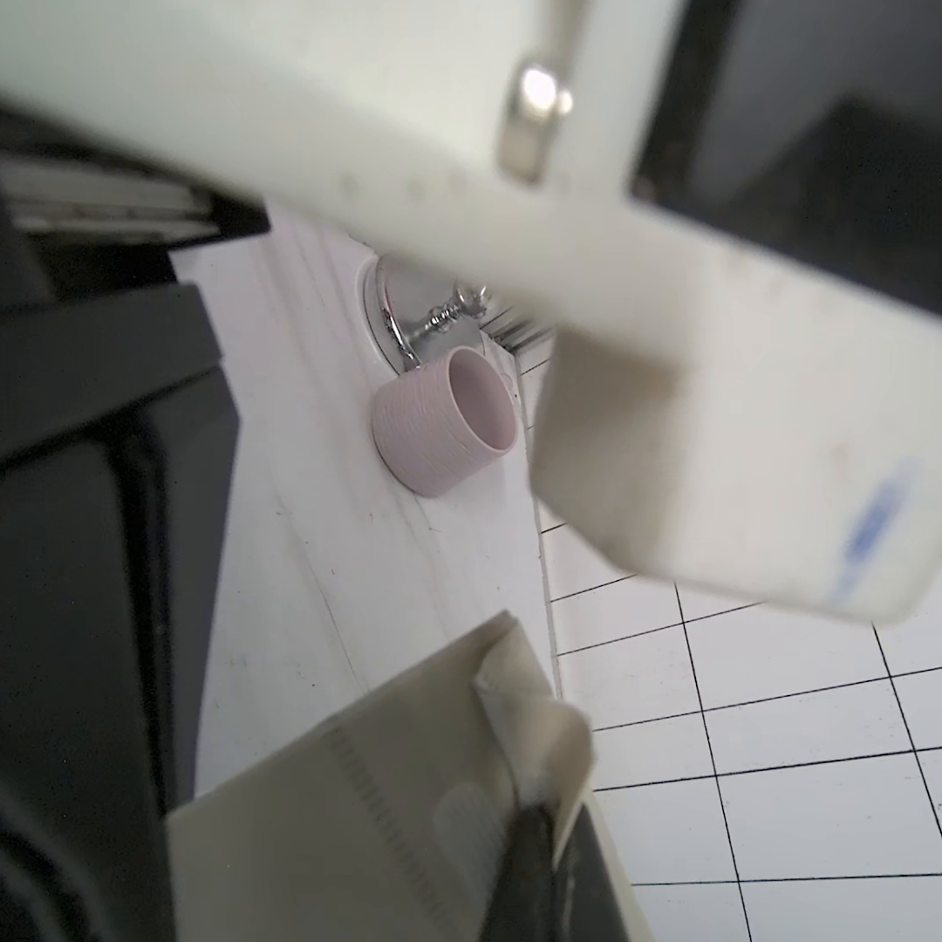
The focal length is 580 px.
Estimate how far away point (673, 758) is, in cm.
55.8
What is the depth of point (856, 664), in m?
0.494
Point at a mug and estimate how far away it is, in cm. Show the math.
Pixel: (445, 419)
Edge pixels: (382, 458), (504, 384)
Size in the image = √((504 - 382)² + (458 - 384)²) = 143 px
Real size ≈ 12.1 cm
Distance from the camera = focal length × real size / size in the image = 580 × 12.1 / 143 = 49.1 cm
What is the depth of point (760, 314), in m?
0.037
